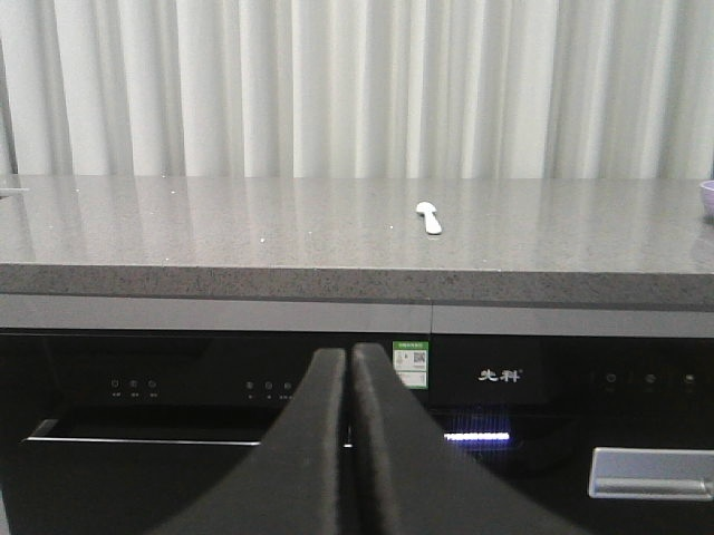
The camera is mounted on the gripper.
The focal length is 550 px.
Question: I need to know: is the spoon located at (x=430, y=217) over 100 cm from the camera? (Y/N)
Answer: N

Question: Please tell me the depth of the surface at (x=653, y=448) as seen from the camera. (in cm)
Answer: 71.8 cm

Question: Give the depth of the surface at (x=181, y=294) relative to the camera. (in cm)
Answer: 68.4 cm

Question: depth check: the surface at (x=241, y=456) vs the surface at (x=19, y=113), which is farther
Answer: the surface at (x=19, y=113)

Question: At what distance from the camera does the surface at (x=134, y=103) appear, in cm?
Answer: 128.1 cm

